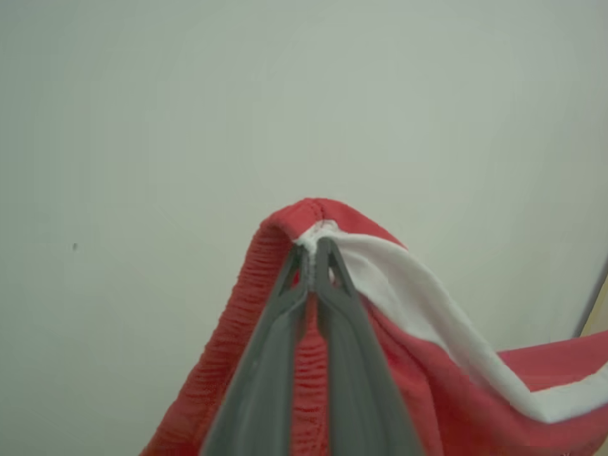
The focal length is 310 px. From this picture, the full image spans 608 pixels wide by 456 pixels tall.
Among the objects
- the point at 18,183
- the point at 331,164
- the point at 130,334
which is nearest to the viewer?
the point at 18,183

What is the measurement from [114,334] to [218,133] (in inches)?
11.88

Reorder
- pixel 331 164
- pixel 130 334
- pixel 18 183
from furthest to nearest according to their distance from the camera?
1. pixel 331 164
2. pixel 130 334
3. pixel 18 183

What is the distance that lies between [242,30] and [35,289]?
414 mm

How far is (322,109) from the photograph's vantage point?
468 millimetres

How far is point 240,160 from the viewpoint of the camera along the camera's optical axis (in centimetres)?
44.8

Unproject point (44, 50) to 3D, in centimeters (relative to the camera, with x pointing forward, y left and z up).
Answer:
(33.4, 28.5, 19.6)

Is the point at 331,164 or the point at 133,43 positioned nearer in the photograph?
the point at 133,43

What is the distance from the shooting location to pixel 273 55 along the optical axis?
1.419 feet

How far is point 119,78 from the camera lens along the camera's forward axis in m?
0.37

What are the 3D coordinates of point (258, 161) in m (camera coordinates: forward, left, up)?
(0.456, 0.065, 0.097)

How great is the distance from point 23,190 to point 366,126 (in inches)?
18.09

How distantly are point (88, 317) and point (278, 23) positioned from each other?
460mm

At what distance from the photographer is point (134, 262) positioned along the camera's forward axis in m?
0.40

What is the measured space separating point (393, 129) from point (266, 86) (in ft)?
0.71

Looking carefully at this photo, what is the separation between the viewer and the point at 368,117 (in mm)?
494

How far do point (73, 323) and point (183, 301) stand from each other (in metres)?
0.13

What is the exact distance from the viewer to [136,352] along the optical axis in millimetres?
411

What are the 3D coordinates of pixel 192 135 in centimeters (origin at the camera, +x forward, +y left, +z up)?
(41.8, 14.8, 12.4)

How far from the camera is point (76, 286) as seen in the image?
370 millimetres

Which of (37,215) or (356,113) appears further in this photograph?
(356,113)

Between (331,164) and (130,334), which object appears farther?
(331,164)

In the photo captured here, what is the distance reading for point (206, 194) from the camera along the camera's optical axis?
436 mm
